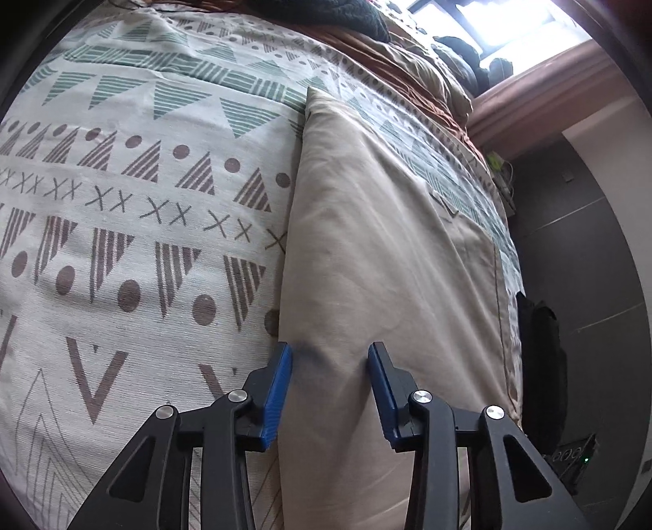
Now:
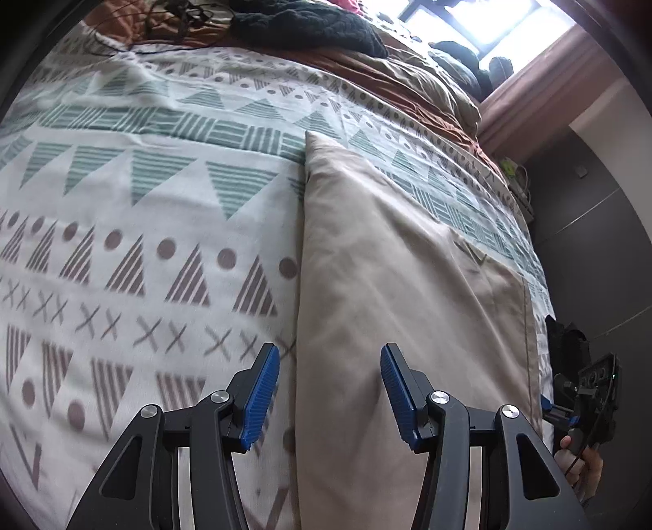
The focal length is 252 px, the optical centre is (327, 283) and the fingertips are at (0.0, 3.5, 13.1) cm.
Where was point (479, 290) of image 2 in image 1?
[451, 235]
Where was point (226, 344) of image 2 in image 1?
[224, 225]
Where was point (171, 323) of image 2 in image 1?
[177, 204]
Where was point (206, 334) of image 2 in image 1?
[208, 215]
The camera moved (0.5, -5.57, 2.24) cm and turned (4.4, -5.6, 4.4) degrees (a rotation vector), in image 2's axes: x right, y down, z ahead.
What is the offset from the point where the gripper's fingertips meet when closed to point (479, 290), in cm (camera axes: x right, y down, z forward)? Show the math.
In image 1: (451, 235)
Lens distortion: too large to triangulate
Depth by eye ≈ 23.4 cm
Right of the camera ≈ 16.3 cm
Down from the camera ≈ 0.8 cm
Offset = (right, down, depth) - fingertips = (16.3, 0.8, 23.4) - (0.0, 3.5, 13.1) = (16.3, -2.7, 10.3) cm
Between the fingers? no
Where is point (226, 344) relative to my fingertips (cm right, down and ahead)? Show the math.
In image 1: (224, 225)
Lens distortion: too large to triangulate
Depth by eye ≈ 13.4 cm
Right of the camera ≈ -5.8 cm
Down from the camera ≈ 3.5 cm
Offset = (right, down, depth) - fingertips = (-5.8, 3.5, 13.4) - (0.0, 3.5, 13.1) = (-5.8, 0.0, 0.3) cm
Between the fingers? no
